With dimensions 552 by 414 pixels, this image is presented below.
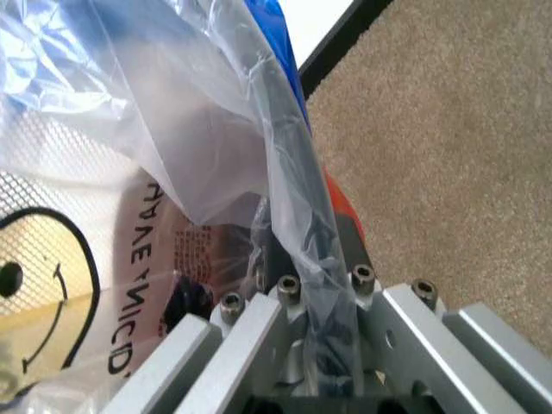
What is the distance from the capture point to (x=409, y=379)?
75mm

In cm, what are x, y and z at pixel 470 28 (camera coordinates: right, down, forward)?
(25.1, -17.2, 35.2)

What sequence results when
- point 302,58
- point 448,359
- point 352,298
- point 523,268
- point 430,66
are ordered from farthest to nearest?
point 302,58 > point 430,66 > point 523,268 > point 352,298 > point 448,359

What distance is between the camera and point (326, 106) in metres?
0.475

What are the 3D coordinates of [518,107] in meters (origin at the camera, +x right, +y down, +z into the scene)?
(0.279, -0.086, 0.314)

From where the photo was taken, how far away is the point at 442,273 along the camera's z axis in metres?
0.343

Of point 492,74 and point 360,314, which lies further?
point 492,74

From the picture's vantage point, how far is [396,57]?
1.341ft

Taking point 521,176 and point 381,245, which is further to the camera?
point 381,245

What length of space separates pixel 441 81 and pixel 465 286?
0.200 meters

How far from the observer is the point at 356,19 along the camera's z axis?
1.393 feet

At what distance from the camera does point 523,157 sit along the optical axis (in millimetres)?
307

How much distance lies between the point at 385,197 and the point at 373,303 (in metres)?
0.339

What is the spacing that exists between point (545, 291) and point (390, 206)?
172 mm

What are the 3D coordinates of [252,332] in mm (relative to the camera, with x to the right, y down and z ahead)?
(-6, 25, 74)

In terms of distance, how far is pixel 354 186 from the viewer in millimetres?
430

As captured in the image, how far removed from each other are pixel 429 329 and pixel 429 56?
399mm

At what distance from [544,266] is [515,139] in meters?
0.108

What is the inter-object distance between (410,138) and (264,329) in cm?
37.9

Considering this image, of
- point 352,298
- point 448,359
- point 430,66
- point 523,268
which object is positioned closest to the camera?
point 448,359

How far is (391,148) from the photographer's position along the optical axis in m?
0.402

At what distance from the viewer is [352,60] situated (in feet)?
1.486
